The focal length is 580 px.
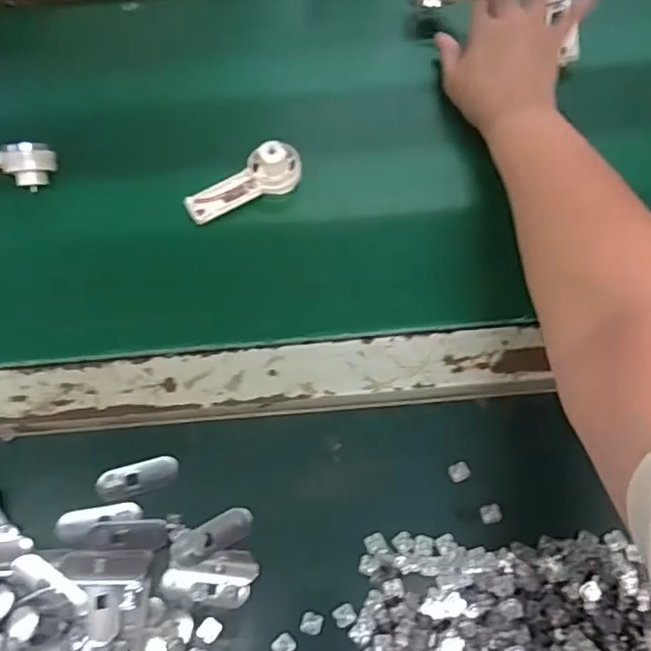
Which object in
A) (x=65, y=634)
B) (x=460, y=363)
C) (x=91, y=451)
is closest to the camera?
(x=65, y=634)

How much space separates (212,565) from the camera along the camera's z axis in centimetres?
32.8

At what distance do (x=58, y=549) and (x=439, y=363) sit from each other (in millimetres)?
265

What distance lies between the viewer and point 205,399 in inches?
14.73

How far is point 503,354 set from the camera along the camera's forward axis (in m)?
0.40

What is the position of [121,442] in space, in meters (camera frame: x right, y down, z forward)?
(-0.132, 0.076, 0.360)

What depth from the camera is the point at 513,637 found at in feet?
1.04

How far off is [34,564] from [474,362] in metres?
0.30

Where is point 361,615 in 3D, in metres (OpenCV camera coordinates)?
(0.019, 0.164, 0.321)

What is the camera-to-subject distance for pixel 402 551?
1.109ft

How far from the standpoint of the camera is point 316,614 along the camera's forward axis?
1.054 feet

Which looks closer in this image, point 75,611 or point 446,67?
point 75,611

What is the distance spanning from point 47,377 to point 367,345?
0.22 meters

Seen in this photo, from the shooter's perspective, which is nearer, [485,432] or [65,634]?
[65,634]

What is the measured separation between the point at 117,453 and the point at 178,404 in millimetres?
49

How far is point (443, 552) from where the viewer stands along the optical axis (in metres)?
0.34

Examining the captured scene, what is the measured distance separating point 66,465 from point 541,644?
0.964 feet

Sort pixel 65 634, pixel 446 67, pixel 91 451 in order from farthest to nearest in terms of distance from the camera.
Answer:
pixel 446 67 > pixel 91 451 > pixel 65 634

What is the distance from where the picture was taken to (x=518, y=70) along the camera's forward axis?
1.509 feet

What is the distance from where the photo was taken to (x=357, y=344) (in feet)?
1.30

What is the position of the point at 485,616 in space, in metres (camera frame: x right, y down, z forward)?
(0.088, 0.162, 0.322)

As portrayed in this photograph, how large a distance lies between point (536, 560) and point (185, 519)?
206 millimetres

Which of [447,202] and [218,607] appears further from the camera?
[447,202]
